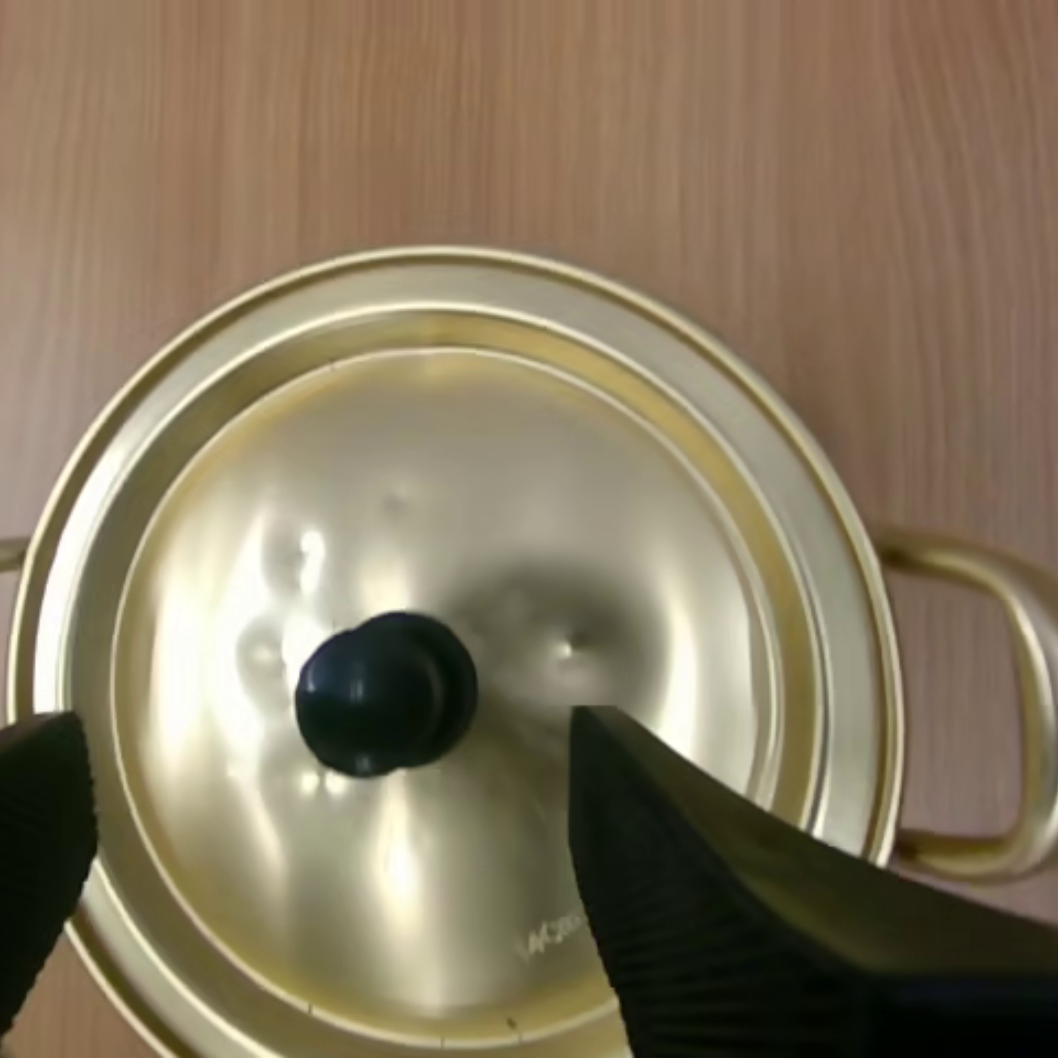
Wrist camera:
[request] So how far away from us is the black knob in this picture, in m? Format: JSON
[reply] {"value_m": 0.134}
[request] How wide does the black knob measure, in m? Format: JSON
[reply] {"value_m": 0.032}
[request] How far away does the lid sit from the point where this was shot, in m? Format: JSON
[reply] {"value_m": 0.158}
